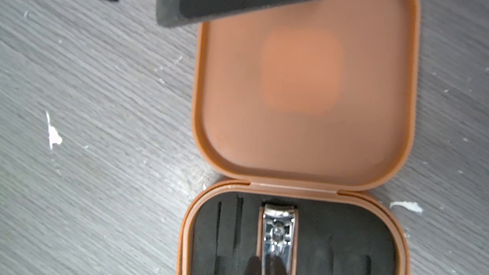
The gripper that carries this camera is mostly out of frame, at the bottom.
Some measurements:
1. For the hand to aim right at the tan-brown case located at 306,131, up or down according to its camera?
Up.
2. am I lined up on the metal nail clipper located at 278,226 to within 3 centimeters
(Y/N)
Y.
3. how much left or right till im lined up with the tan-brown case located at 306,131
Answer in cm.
1.5 centimeters to the right.
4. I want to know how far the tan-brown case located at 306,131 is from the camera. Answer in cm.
13.0 centimeters.
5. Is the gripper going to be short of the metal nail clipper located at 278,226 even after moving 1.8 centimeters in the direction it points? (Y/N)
Y.
